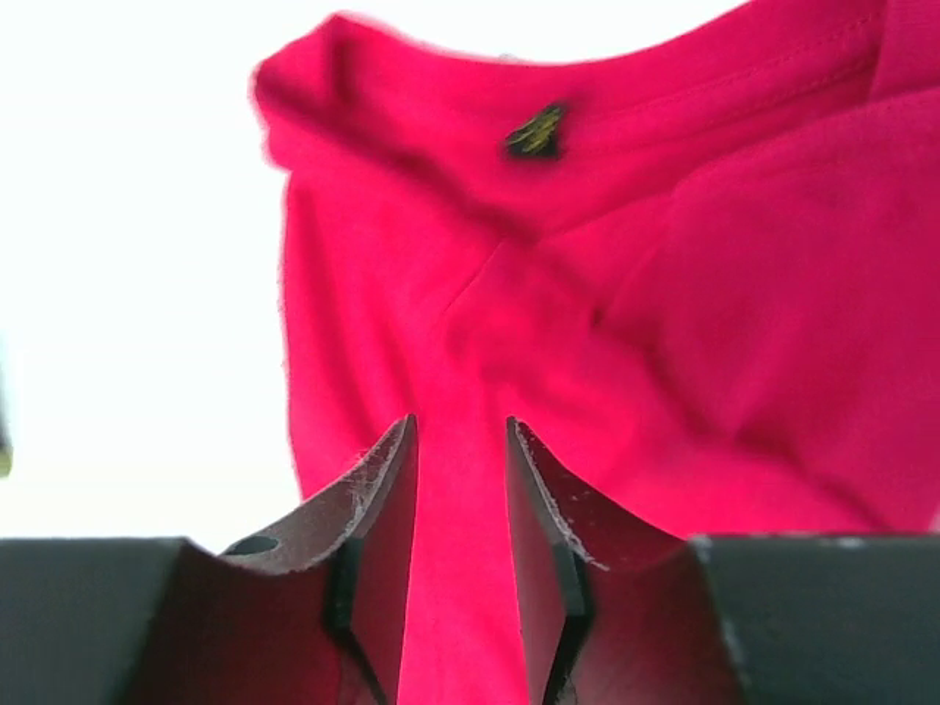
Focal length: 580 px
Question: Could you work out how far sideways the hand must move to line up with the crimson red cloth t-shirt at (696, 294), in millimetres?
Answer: 60 mm right

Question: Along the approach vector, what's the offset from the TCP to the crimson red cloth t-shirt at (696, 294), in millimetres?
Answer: 24 mm

